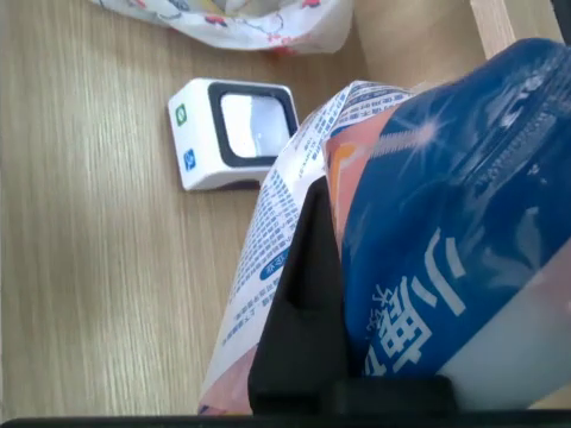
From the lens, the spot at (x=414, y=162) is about 0.059 metres away.
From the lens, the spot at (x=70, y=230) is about 0.321 metres away.
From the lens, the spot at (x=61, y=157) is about 0.329 metres away.
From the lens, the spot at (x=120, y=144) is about 0.362 metres away.
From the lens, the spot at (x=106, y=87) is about 0.368 metres away.
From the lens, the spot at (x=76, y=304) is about 0.311 metres away.
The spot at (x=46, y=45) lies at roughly 0.344 metres from the camera.
